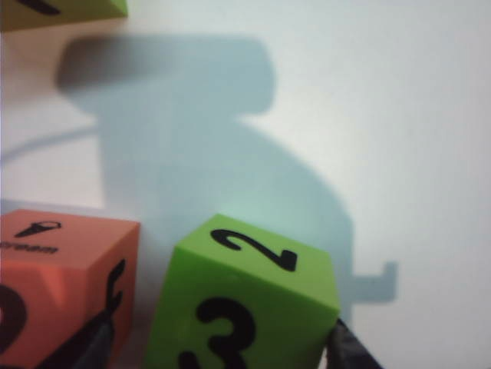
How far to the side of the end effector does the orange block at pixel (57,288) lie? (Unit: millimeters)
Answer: 43 mm to the left
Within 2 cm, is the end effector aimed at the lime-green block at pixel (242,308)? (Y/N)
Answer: Y
